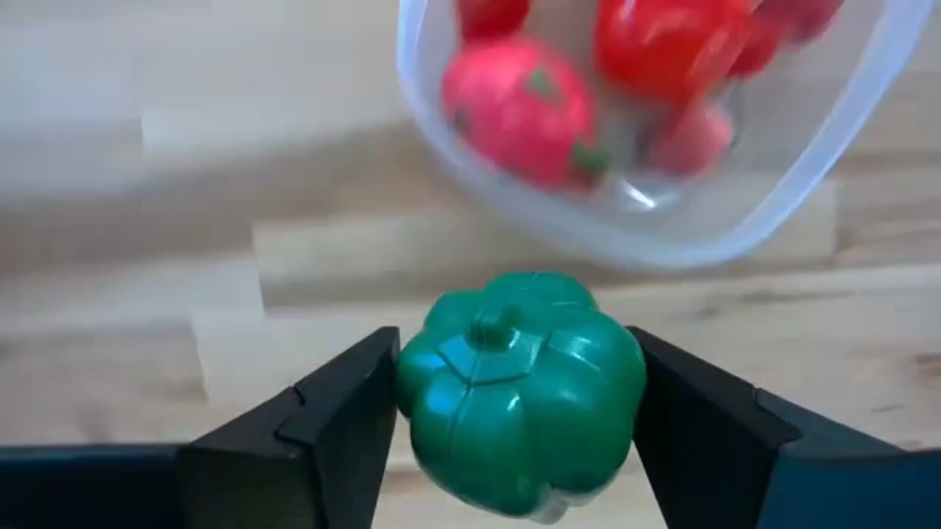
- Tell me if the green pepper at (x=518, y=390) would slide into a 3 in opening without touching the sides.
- Yes.
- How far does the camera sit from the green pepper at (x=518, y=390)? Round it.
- About 8 cm.
